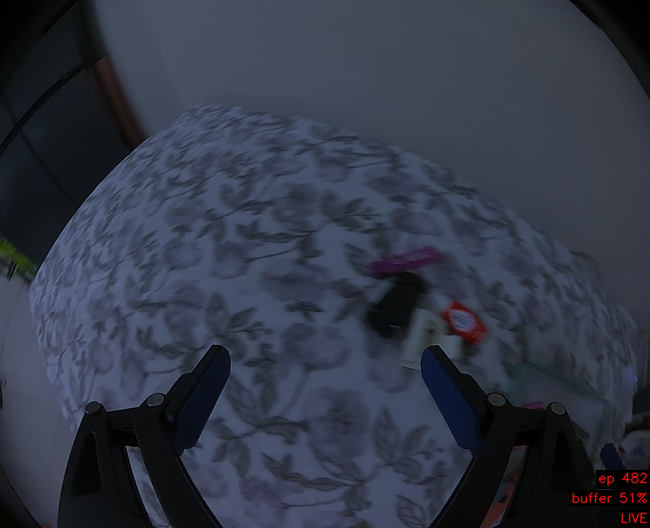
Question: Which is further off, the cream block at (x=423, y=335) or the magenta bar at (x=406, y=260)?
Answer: The magenta bar

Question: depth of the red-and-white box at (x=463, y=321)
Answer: Approximately 8.7 inches

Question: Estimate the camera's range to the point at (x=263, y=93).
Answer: Approximately 16.7 inches

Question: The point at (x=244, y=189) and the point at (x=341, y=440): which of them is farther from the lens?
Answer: The point at (x=244, y=189)

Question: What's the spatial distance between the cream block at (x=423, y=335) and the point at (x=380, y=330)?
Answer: Approximately 1.6 inches

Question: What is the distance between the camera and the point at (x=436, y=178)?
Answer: Approximately 12.9 inches

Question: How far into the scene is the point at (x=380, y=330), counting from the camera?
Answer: Approximately 8.6 inches

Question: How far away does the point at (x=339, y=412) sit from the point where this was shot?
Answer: Approximately 8.2 inches

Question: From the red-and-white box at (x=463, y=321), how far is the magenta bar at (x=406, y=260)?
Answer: Approximately 3.5 inches

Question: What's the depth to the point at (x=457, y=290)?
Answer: Approximately 10.0 inches

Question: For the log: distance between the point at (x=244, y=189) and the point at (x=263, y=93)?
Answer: Approximately 11.6 inches

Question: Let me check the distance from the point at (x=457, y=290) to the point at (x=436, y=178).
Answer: Approximately 7.2 inches

